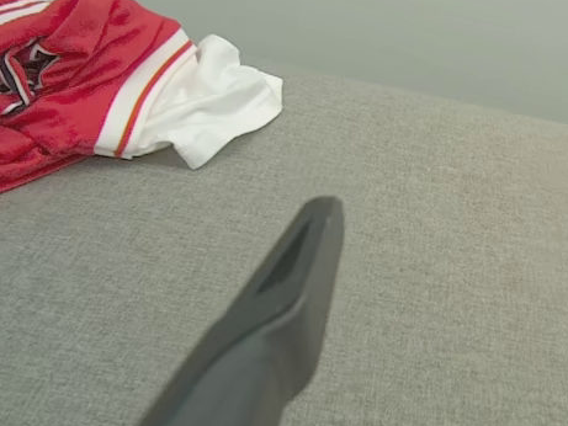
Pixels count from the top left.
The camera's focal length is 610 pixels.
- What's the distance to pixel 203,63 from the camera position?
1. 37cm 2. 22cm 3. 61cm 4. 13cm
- 1
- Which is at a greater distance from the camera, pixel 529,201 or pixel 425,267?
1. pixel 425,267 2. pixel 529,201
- 2
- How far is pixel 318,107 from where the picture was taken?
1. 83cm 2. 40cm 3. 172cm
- 2
